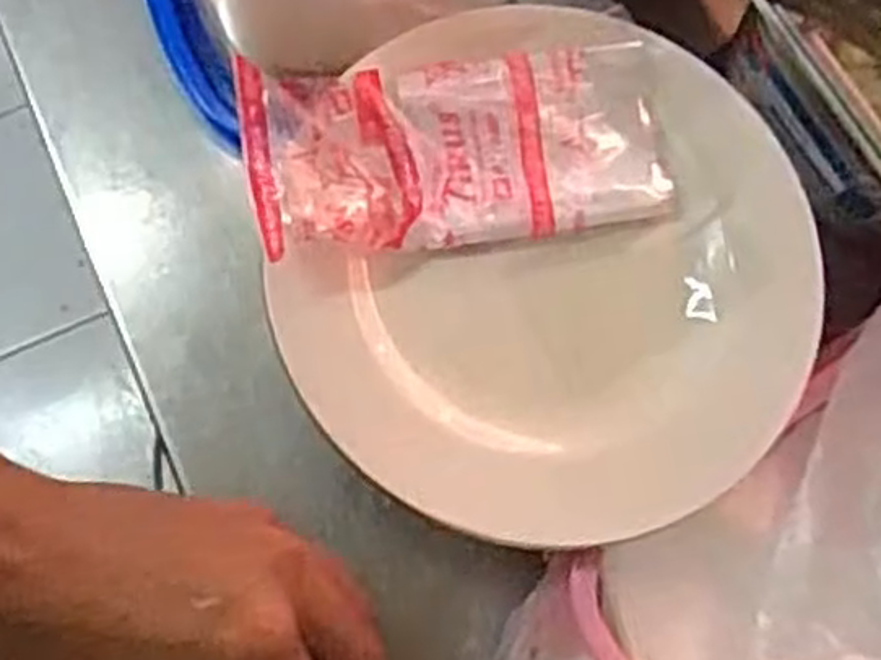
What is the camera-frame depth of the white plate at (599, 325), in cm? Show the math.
Edge pixels: (262, 276), (825, 276)
Real span across the line of sight ≈ 20.5 cm
Apparent span = 825 − 262 = 563 px
Focal length ≈ 1120 px
Depth = focal length × real span / apparent span = 1120 × 20.5 / 563 = 40.8 cm
